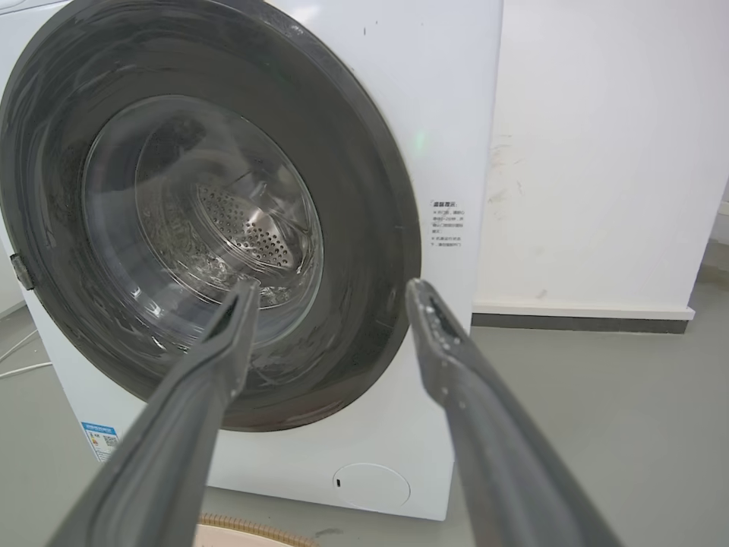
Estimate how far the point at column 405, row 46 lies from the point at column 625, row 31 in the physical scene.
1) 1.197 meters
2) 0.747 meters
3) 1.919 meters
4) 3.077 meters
2
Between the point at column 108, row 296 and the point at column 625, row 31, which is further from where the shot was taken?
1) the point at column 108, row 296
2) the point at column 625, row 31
2
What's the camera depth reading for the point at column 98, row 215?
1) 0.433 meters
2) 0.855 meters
1
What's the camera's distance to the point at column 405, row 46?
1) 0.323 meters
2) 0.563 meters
1
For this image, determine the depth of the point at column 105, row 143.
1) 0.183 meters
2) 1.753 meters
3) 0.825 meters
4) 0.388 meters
4
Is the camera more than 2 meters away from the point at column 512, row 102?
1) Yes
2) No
2
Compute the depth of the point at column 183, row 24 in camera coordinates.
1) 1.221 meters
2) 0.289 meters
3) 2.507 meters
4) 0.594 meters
2
